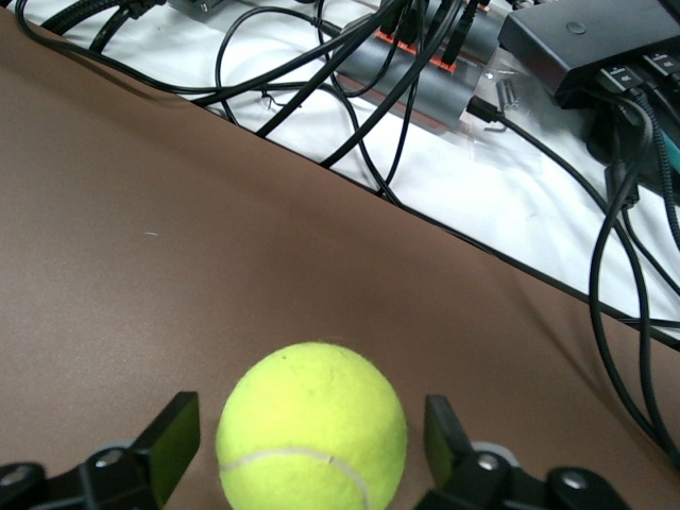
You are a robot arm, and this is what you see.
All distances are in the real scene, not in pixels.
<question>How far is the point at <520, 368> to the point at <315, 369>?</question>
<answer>approx 12.1 cm</answer>
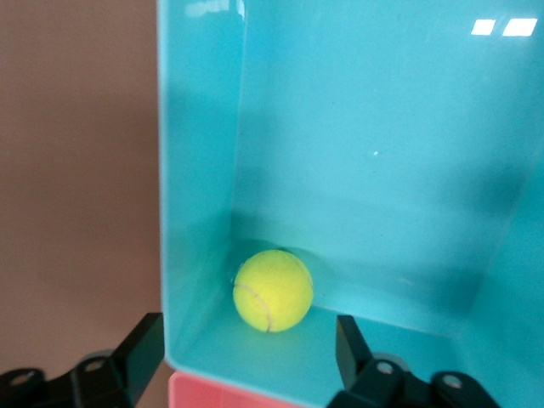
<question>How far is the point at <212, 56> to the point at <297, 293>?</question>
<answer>approx 17.6 cm</answer>
